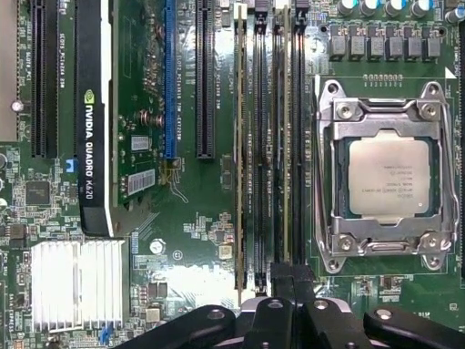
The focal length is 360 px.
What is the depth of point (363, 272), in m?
0.19
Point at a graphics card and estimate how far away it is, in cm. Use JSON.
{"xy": [94, 101], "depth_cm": 11.9}
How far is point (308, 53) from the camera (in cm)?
19.4
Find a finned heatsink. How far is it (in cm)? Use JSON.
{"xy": [74, 278], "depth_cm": 17.6}
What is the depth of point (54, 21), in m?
0.18
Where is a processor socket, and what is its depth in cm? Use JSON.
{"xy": [388, 177], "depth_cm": 18.8}
